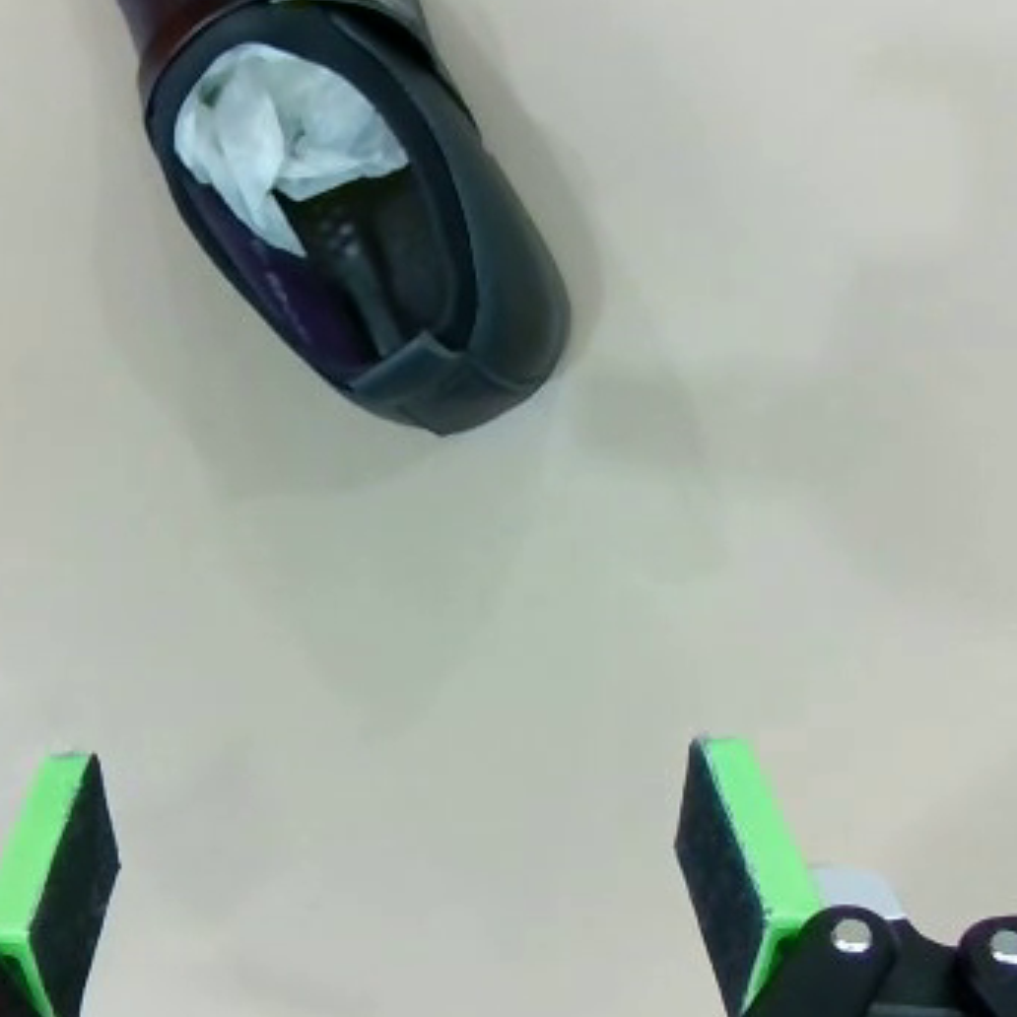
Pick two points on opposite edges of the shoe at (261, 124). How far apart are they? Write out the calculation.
Real size ≈ 8.5 cm
Opposite edges: (167, 172), (429, 42)
Apparent size = √((429 − 167)² + (172 − 42)²) = 292 px
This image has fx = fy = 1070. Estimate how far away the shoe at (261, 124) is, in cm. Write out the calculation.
Depth = focal length × real size / apparent size = 1070 × 8.5 / 292 = 31.1 cm
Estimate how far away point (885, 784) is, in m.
0.332
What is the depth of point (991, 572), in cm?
30.9
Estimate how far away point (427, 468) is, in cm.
37.3
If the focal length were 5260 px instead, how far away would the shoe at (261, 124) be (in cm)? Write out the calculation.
Depth = focal length × real size / apparent size = 5260 × 8.5 / 292 = 153.1 cm
